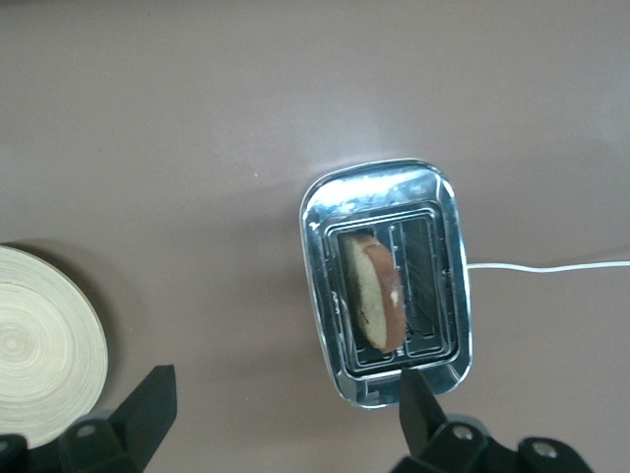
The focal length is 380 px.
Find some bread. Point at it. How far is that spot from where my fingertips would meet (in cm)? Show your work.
Where the fingertips would meet: pixel (292, 376), depth ≈ 16.4 cm
Bread: pixel (375, 288), depth ≈ 33.3 cm
Ahead = object depth - fingertip depth = 33.3 - 16.4 = 16.9 cm
Right of the fingertips ≈ 6.1 cm
Down from the fingertips ≈ -1.6 cm
Total distance = √(ahead² + right² + down²) = √(16.9² + 6.1² + (-1.6)²) = 18.0 cm
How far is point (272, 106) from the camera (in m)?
0.517
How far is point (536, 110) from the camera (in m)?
0.528
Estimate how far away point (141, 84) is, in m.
0.508
